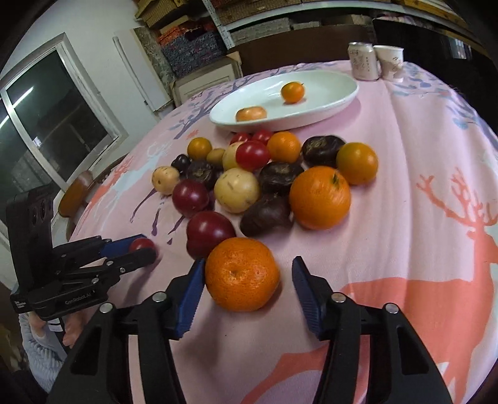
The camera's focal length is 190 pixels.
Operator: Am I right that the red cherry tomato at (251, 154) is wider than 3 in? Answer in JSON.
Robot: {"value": false}
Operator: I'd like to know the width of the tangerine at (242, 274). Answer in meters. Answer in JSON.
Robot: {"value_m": 0.043}
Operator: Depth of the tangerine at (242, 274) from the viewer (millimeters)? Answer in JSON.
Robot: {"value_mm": 97}
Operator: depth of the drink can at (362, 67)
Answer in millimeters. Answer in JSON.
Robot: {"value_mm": 268}
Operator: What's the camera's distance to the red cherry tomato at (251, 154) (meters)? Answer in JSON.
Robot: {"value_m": 0.162}
